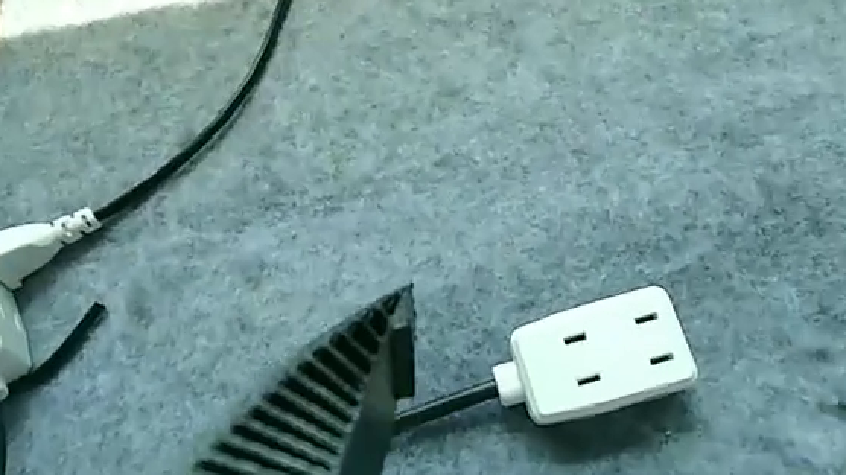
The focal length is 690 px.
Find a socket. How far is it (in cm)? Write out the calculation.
Location: (603, 357)
Opposite edges: (494, 387), (683, 333)
Size in pixels = sqrt((683 - 494)^2 + (387 - 333)^2) = 197 px
True size ≈ 5.8 cm
Depth = focal length * true size / size in pixels = 690 * 5.8 / 197 = 20.3 cm
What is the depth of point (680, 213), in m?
0.232
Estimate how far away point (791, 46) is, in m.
0.252
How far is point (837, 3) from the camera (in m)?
0.257
